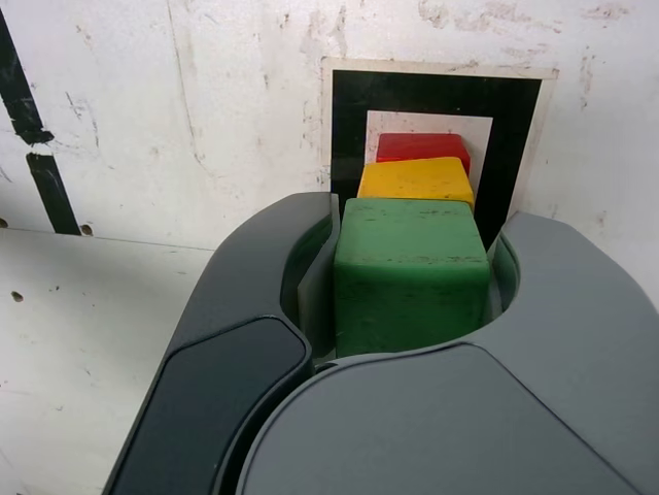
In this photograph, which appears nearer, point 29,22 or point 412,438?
point 412,438

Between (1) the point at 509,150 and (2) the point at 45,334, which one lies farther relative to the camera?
(2) the point at 45,334

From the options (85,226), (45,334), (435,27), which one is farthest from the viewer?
(45,334)

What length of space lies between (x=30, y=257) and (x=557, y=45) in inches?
13.74

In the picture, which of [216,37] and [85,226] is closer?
[216,37]

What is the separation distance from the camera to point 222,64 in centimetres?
20.2

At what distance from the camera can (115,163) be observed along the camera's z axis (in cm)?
24.0

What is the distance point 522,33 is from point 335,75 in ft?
0.280

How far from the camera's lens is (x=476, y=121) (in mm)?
197

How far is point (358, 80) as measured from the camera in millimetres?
196

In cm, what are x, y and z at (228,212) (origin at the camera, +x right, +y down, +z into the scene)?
(-6.0, -2.1, 24.5)

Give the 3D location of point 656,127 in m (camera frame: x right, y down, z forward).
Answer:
(0.154, -0.056, 0.186)

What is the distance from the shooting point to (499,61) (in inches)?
7.18

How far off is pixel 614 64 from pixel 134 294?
31.3cm

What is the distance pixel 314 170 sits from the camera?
223mm

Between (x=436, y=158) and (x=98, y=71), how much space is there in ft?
0.600

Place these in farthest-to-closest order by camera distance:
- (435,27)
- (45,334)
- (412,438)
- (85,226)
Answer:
1. (45,334)
2. (85,226)
3. (435,27)
4. (412,438)

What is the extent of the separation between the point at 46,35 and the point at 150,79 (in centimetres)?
5.7

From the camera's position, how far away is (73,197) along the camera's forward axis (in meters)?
0.256

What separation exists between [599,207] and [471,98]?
0.299 feet

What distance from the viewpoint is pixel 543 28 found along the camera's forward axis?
0.174 m

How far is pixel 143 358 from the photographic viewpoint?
326mm

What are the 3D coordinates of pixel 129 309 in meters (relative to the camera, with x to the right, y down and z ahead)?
(-0.148, 0.047, 0.300)
